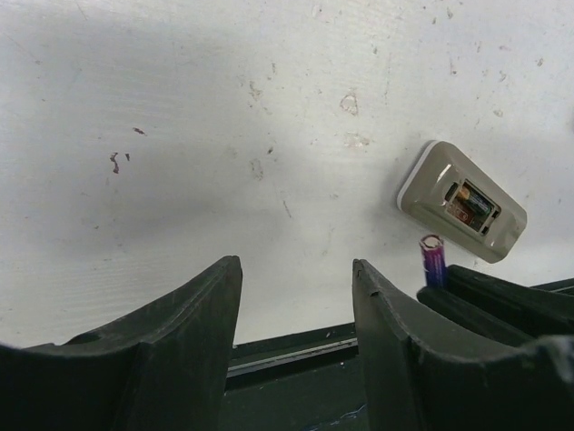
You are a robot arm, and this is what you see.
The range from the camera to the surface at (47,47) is 13.9 centimeters.
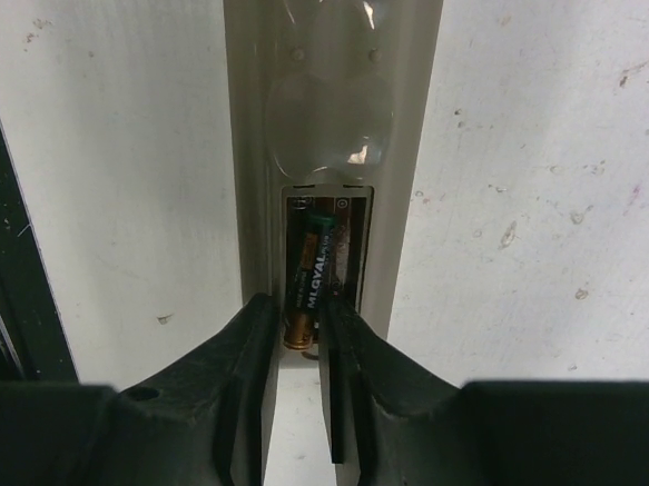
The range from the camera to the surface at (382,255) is 14.3 centimeters.
